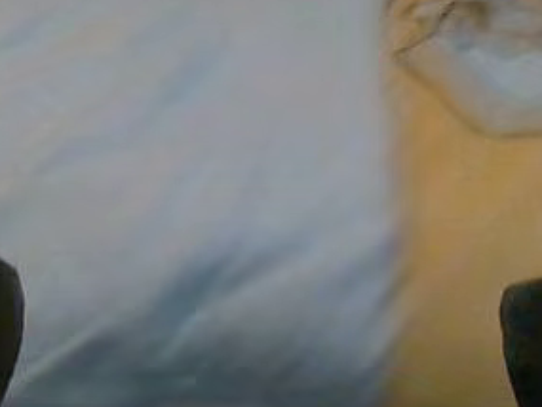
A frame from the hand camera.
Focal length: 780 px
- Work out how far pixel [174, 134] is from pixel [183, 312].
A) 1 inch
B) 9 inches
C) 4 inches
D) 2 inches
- C)
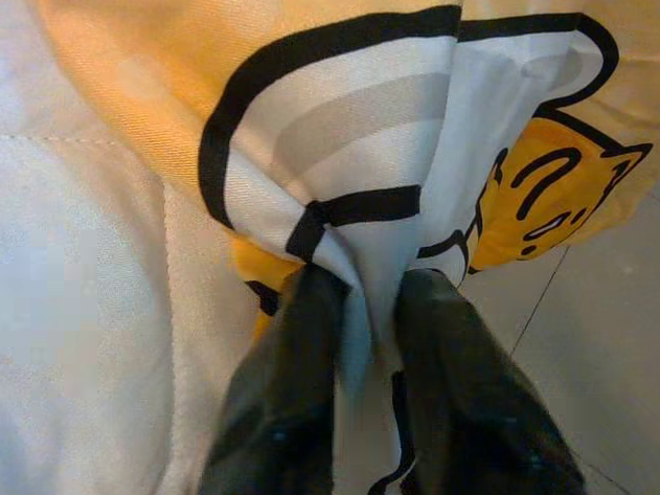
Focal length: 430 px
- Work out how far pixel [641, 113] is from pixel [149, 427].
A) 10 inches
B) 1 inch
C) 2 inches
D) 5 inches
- A)
